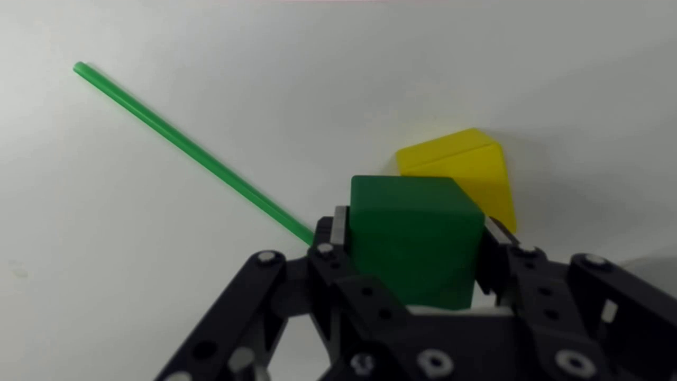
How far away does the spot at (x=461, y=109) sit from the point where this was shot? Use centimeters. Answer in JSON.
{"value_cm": 21.2}
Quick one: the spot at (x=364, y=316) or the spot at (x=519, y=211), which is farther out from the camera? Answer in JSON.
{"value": "spot at (x=519, y=211)"}
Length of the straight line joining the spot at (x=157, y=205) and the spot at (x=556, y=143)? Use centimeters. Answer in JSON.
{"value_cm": 26.2}
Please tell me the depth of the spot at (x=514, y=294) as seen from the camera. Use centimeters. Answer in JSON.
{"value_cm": 10.1}
